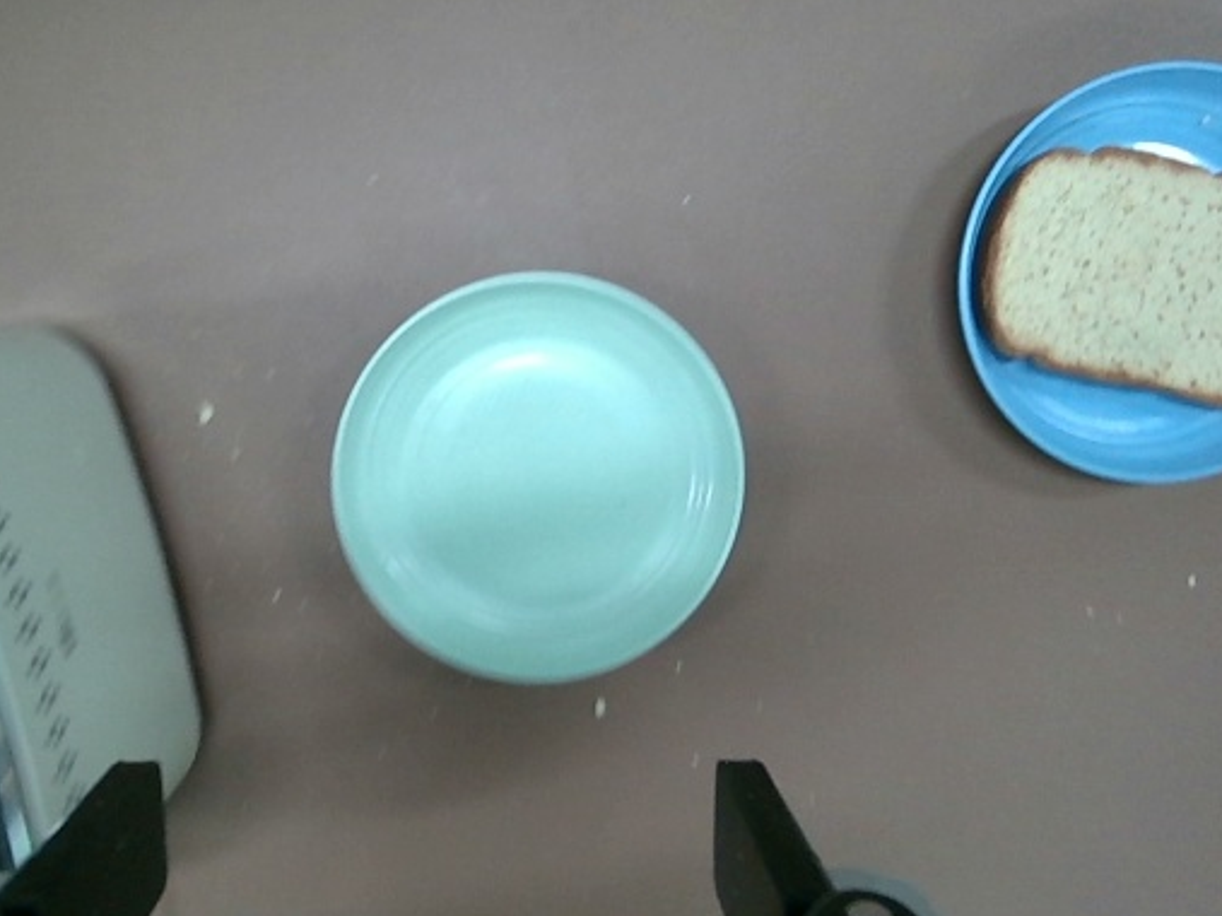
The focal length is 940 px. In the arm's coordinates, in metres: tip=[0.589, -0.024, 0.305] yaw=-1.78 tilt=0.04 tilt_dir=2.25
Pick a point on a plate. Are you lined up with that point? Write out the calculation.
Plate: pixel (538, 454)
Going straight down, the gripper lands at: (496, 479)
Offset right in the image ≈ 0.021 m
Offset up in the image ≈ 0.013 m
Image right, in the arm's axes = (cos(yaw), sin(yaw)) = (cos(-1.78), sin(-1.78)) = (-0.208, -0.978)
Image up, in the arm's axes = (-sin(yaw), cos(yaw)) = (0.978, -0.208)
Move = offset right × image right + offset up × image up = 0.021 × (-0.208, -0.978) + 0.013 × (0.978, -0.208) = (0.008, -0.023) m
New position = tip + move = (0.589, -0.024) + (0.008, -0.023) = (0.597, -0.047) m
Length of the move = √(0.008² + (-0.023)²) = 0.024 m
Lined up (within 0.02 m)? 0.024 ≥ 0.02, so no
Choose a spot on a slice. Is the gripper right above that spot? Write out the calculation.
Slice: pixel (1124, 271)
Going straight down, the gripper lands at: (496, 479)
Offset right in the image ≈ 0.300 m
Offset up in the image ≈ 0.097 m
Image right, in the arm's axes = (cos(yaw), sin(yaw)) = (cos(-1.78), sin(-1.78)) = (-0.208, -0.978)
Image up, in the arm's axes = (-sin(yaw), cos(yaw)) = (0.978, -0.208)
Move = offset right × image right + offset up × image up = 0.300 × (-0.208, -0.978) + 0.097 × (0.978, -0.208) = (0.032, -0.314) m
New position = tip + move = (0.589, -0.024) + (0.032, -0.314) = (0.621, -0.338) m
Length of the move = √(0.032² + (-0.314)²) = 0.316 m
Lined up (within 0.02 m)? 0.316 ≥ 0.02, so no
